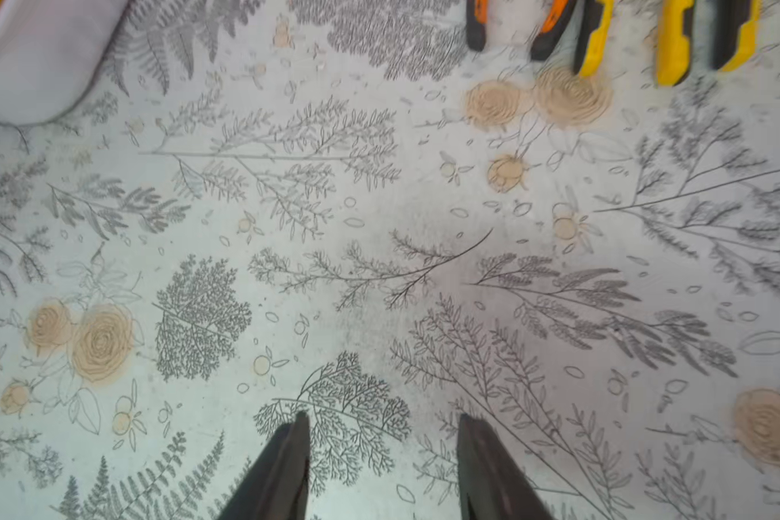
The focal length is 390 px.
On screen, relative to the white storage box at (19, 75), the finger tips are lower.
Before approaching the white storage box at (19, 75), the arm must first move 220 millimeters to the left and 59 millimeters up.
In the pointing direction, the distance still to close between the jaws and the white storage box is 184 millimeters.
